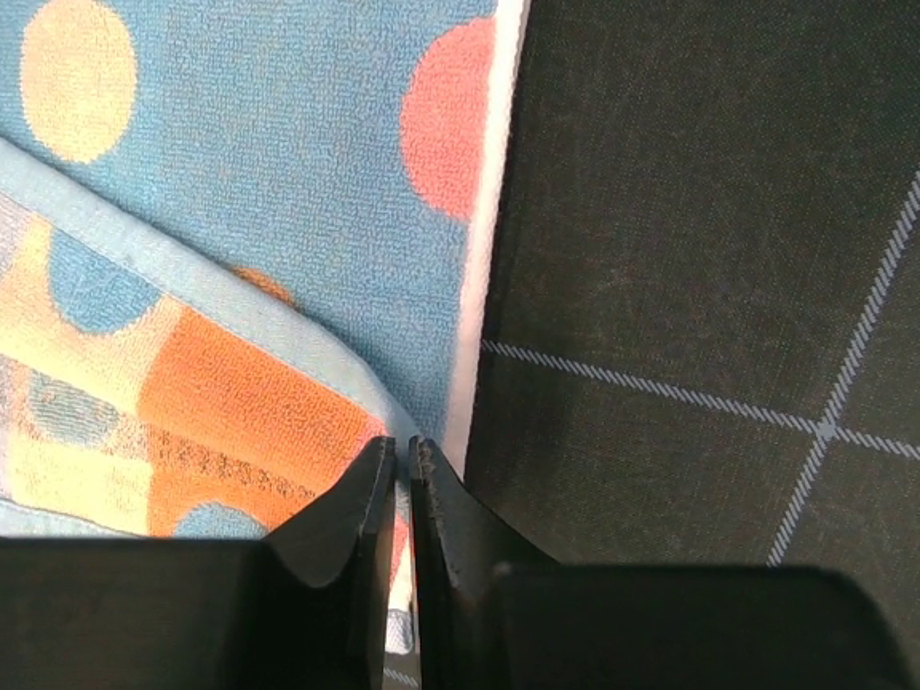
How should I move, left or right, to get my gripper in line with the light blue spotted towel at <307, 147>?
left

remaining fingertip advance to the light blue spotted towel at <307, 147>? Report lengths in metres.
0.067

